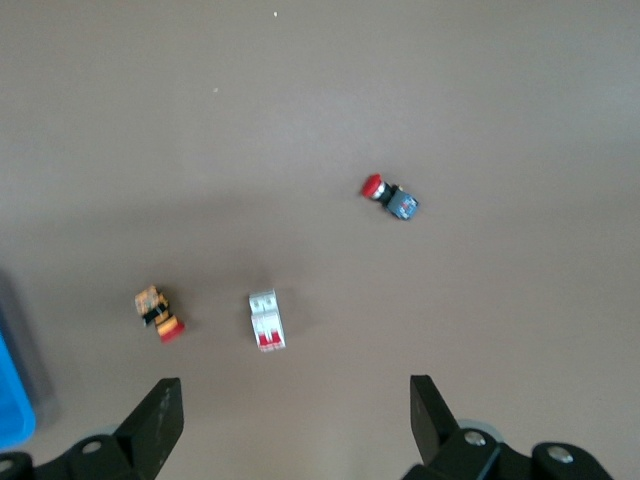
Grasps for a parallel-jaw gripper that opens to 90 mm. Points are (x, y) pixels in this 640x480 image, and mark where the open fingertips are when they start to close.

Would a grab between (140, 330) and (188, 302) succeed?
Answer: Yes

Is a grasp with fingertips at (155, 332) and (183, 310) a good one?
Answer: Yes

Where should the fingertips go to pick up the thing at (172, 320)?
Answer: [[131, 299], [187, 329]]

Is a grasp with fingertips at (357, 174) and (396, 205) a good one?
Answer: No

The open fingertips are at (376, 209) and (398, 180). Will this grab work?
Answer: Yes

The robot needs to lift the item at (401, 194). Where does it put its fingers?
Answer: [[378, 212], [399, 179]]

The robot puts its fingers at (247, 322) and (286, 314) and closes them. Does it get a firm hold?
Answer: Yes

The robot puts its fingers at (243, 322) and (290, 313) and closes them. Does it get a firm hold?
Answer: Yes

